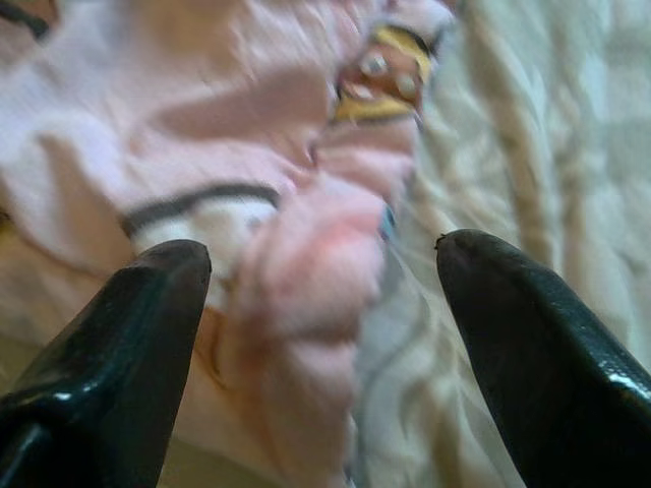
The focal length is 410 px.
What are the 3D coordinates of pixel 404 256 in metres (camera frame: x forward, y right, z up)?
(0.176, 0.036, -0.007)

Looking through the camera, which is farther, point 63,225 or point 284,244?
point 63,225

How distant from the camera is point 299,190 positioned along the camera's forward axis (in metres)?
0.157

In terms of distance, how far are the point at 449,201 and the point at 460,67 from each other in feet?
0.286

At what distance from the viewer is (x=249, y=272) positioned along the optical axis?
0.127 metres

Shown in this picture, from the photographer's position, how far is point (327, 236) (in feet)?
0.439

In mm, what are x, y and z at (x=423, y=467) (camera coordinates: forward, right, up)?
(146, 37, -81)

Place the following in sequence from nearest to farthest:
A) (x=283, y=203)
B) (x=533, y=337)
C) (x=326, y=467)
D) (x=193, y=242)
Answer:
(x=533, y=337), (x=193, y=242), (x=326, y=467), (x=283, y=203)

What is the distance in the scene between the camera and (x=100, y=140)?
0.171 meters

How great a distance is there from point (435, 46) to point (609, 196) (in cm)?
11.7

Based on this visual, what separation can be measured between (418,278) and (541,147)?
3.74 inches

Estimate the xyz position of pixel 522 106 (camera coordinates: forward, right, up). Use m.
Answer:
(0.210, 0.105, 0.071)

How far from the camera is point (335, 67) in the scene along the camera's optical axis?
0.648 ft

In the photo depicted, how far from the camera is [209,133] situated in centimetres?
18.1

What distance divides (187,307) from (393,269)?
0.107 m

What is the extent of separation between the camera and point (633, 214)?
180mm

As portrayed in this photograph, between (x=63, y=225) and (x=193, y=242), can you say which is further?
(x=63, y=225)

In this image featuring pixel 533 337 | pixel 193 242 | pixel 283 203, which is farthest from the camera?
pixel 283 203

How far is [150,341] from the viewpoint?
63 mm

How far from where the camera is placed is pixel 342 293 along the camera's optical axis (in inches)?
4.71

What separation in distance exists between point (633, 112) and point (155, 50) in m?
0.245

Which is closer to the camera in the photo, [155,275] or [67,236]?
[155,275]

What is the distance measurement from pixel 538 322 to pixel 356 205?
0.090 m
